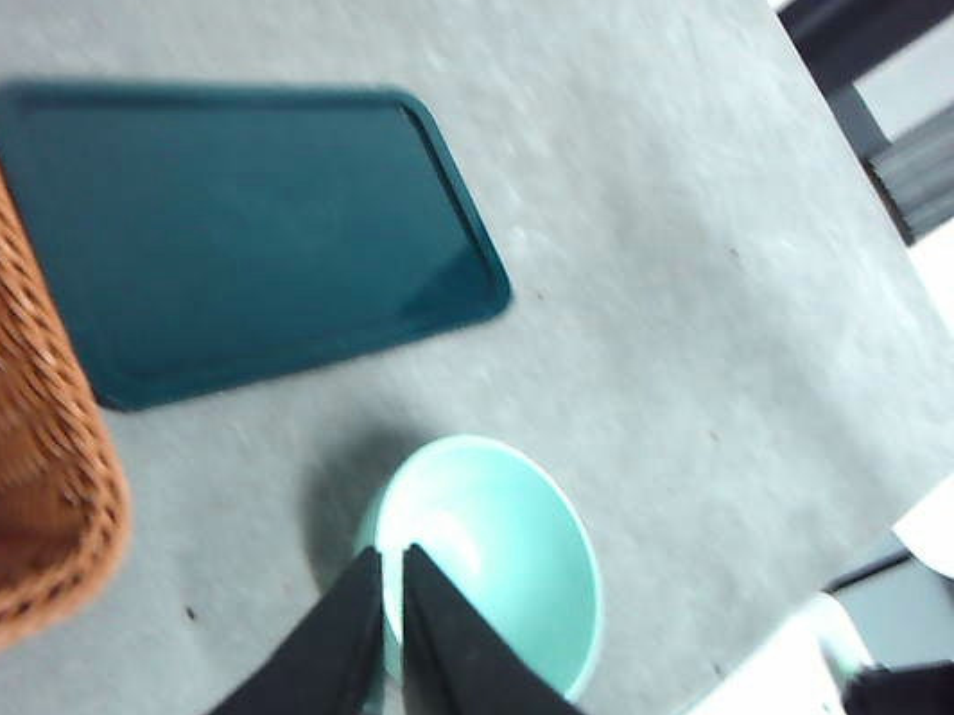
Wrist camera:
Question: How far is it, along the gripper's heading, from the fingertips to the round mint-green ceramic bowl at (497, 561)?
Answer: 0.237 metres

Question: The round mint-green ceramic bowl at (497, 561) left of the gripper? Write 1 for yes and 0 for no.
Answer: 0

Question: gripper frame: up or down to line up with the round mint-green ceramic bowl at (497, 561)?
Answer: down

